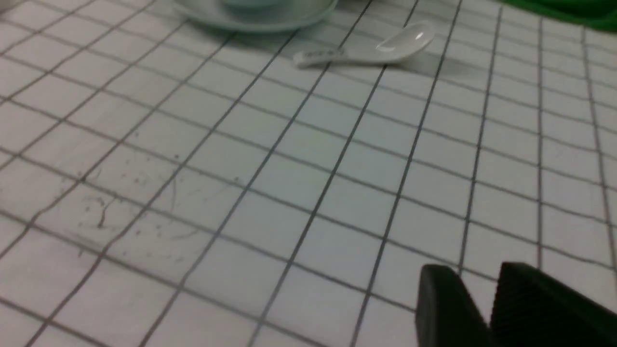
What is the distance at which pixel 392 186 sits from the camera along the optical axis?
308mm

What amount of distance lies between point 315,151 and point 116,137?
0.140 m

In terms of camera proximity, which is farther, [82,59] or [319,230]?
[82,59]

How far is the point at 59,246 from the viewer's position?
245mm

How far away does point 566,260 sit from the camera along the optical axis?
282mm

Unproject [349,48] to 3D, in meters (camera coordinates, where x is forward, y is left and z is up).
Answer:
(0.426, -0.031, 0.129)

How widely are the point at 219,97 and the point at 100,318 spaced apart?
0.627ft

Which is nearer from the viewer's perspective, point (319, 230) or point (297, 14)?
point (319, 230)

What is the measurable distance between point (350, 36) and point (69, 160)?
11.09 inches

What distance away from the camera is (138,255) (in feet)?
0.811

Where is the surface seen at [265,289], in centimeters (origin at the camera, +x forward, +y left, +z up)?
(24.2, 2.9, -6.0)

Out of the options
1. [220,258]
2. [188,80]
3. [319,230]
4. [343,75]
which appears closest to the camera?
[220,258]

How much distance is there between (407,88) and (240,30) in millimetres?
161

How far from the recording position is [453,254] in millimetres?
274

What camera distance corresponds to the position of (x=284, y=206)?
0.931ft

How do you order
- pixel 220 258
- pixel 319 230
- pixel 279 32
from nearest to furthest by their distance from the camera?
pixel 220 258 < pixel 319 230 < pixel 279 32

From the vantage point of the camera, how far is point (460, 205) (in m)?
0.304

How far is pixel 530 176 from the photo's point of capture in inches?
13.11

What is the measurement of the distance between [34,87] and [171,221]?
17.1 centimetres

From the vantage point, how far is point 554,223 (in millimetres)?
302

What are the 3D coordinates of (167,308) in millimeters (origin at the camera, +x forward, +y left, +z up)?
(229, 78, -66)

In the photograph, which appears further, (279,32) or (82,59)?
(279,32)

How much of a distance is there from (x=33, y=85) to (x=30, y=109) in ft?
0.097
